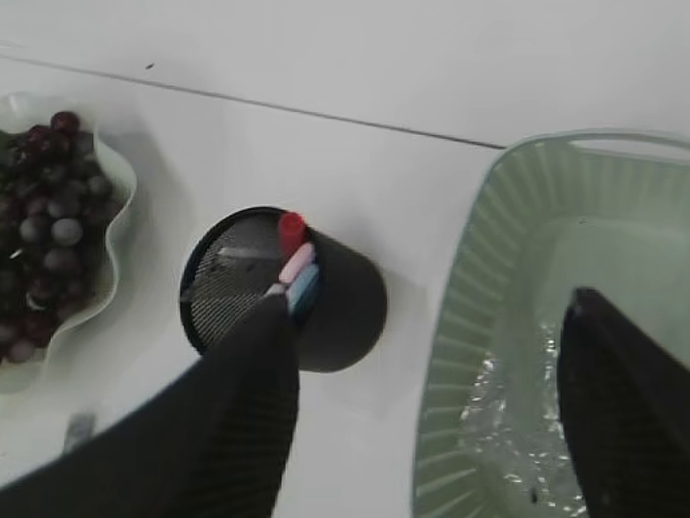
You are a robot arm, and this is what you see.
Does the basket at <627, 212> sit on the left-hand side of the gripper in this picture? No.
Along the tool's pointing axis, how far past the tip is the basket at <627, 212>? 24.0 cm.
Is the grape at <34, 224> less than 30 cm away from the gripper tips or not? No.
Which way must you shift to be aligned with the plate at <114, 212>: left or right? Left.
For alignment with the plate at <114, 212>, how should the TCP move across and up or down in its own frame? Left: 21.5 cm and down: 14.7 cm.
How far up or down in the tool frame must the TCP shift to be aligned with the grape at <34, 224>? Down: 13.6 cm.
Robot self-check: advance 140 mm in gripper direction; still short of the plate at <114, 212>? Yes.
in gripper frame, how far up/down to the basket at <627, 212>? Down: 10.9 cm.
